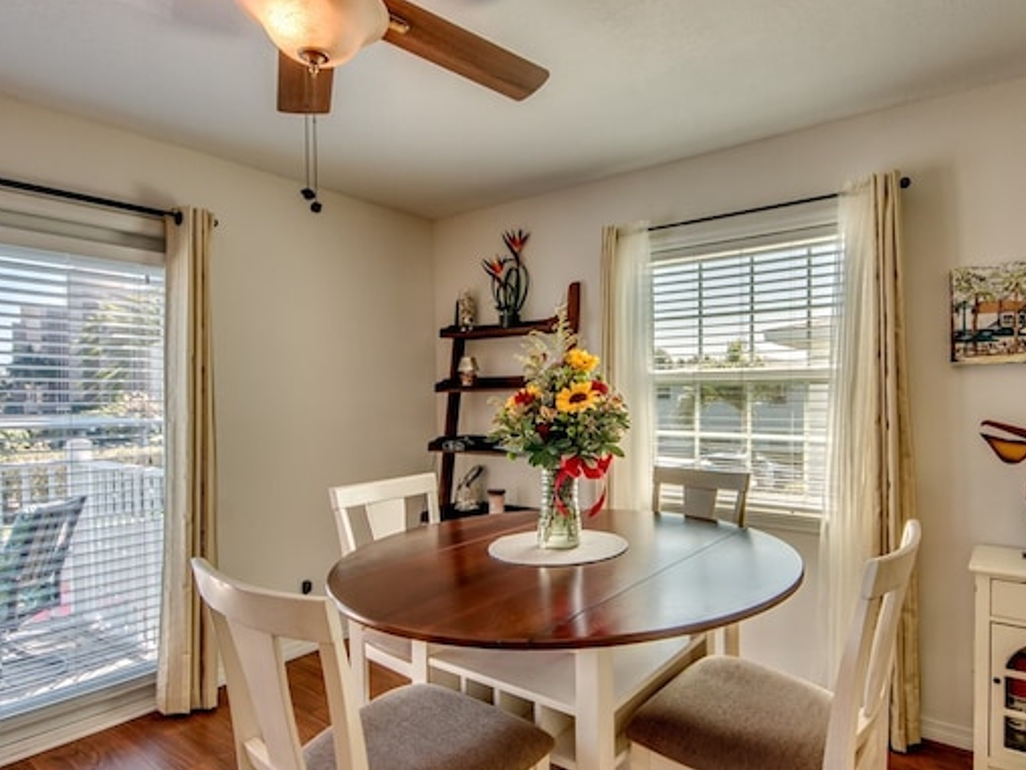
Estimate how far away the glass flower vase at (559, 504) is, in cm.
175.5
